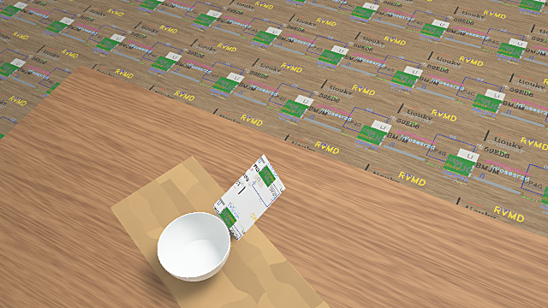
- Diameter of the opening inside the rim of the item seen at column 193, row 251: 139 millimeters
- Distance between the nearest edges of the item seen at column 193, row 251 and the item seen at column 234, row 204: 7 millimeters
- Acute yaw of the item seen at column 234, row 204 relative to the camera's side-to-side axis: 51°
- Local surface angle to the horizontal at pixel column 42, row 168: 0°
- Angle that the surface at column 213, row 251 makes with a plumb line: 90°
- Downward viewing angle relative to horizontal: 51°
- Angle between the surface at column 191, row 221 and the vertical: 16°
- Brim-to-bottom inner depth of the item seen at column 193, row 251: 61 millimeters
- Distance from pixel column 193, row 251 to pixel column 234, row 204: 127 millimeters
